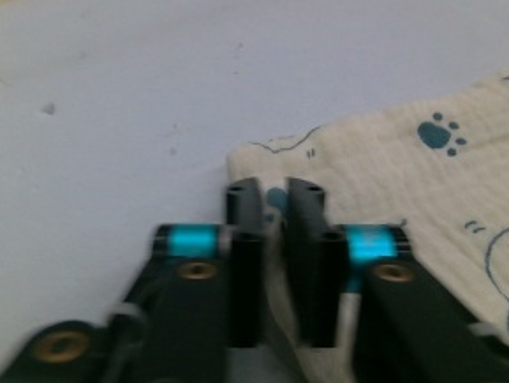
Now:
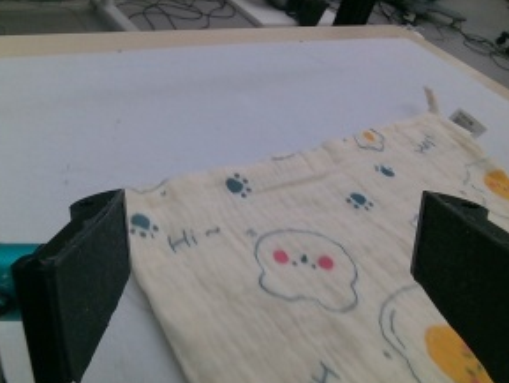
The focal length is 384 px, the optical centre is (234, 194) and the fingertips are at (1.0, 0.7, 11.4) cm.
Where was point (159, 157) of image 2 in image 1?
[301, 95]
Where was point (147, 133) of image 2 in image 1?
[280, 57]
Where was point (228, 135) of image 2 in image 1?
[410, 45]
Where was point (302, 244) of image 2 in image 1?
out of view
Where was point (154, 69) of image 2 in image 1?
out of view
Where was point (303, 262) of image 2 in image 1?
out of view
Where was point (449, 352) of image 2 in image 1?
out of view
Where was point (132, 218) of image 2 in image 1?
[267, 196]
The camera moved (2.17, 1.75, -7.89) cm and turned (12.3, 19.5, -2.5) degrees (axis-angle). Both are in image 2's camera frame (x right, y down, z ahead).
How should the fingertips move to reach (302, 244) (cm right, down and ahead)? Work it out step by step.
Match in image 1: out of view, so can't triangulate
Estimated depth ≈ 21.0 cm
Right of the camera = (x - centre x) × depth / focal length = (302 - 234) × 21.0 / 384 = 3.7 cm
Down from the camera = (y - centre y) × depth / focal length = (244 - 194) × 21.0 / 384 = 2.7 cm
Offset = (right, down, depth) - fingertips = (3.7, 2.7, 21.0) - (1.0, 0.7, 11.4) = (2.7, 2.0, 9.6) cm
Between the fingers? no
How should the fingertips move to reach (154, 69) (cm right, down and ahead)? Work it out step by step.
Match in image 1: out of view, so can't triangulate
Estimated depth ≈ 30.5 cm
Right of the camera = (x - centre x) × depth / focal length = (154 - 234) × 30.5 / 384 = -6.4 cm
Down from the camera = (y - centre y) × depth / focal length = (69 - 194) × 30.5 / 384 = -9.9 cm
Offset = (right, down, depth) - fingertips = (-6.4, -9.9, 30.5) - (1.0, 0.7, 11.4) = (-7.4, -10.6, 19.1) cm
Between the fingers? no
